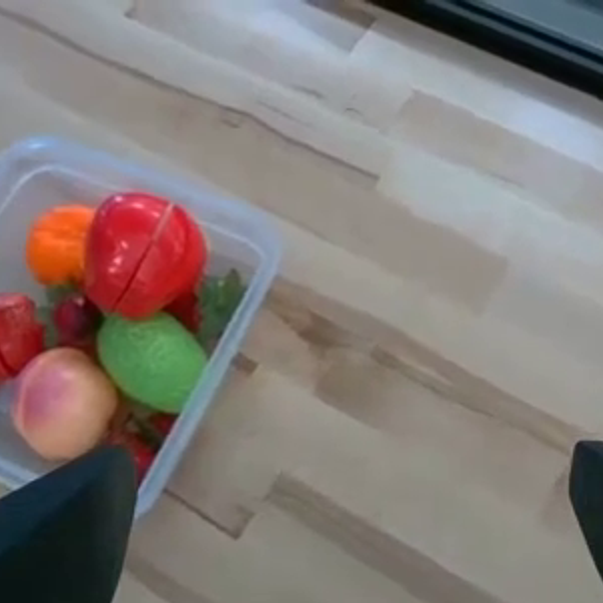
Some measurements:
Suppose the produce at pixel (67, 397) gets flicked horizontally so it leaves the picture as soon as possible. Does it go right or left?
1. left 2. right
Answer: 1. left
With pixel rows counted downward from the top edge, which has the larger row number, the red fruit at pixel (147, 247) or the produce?
1. the red fruit 2. the produce
Answer: 2. the produce
